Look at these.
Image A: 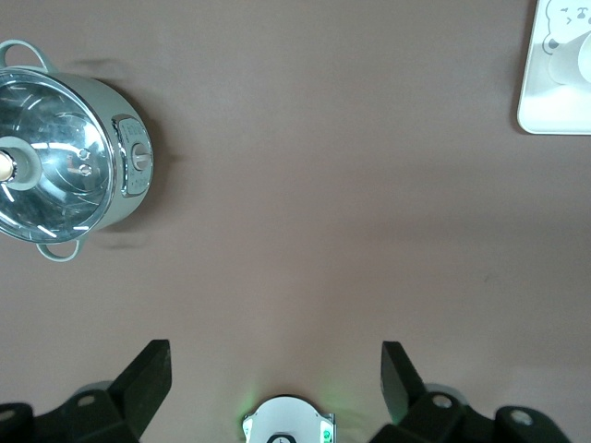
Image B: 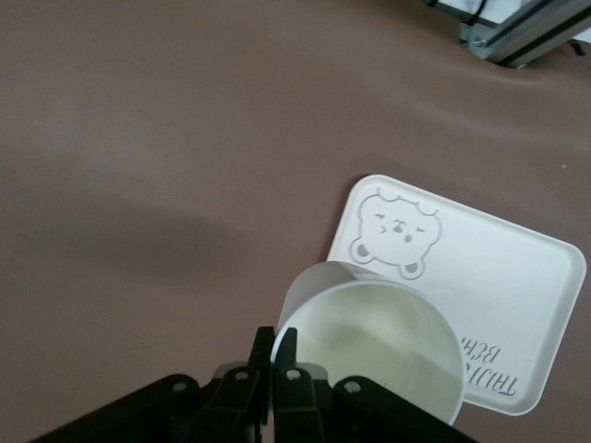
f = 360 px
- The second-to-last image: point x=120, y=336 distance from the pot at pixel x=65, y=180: 33.4 cm.
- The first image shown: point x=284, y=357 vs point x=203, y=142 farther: Point x=284, y=357.
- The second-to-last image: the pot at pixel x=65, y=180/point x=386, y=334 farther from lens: Point x=386, y=334.
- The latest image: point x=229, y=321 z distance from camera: 40.7 cm.
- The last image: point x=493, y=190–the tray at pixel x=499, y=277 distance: 10.5 cm.
